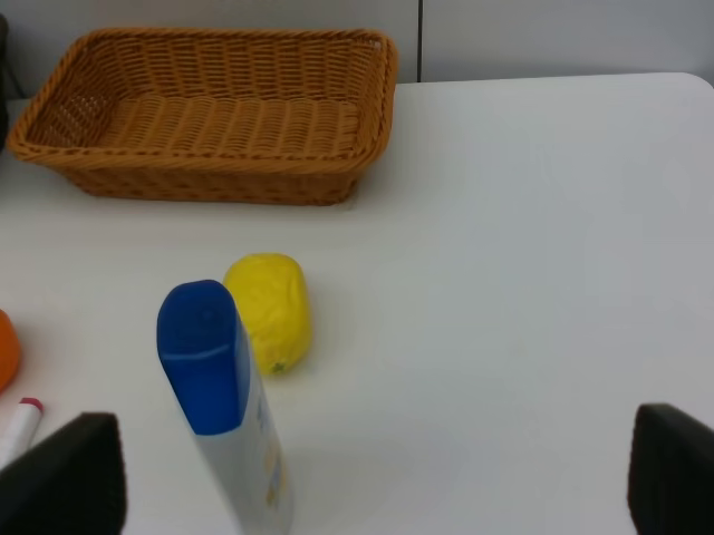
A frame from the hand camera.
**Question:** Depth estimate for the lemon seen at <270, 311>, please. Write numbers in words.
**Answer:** sixteen inches

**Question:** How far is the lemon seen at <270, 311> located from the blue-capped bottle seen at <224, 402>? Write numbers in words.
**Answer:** six inches

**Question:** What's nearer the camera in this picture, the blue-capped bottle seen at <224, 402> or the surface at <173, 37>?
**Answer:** the blue-capped bottle seen at <224, 402>

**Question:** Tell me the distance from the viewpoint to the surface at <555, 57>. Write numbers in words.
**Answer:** twenty-seven inches

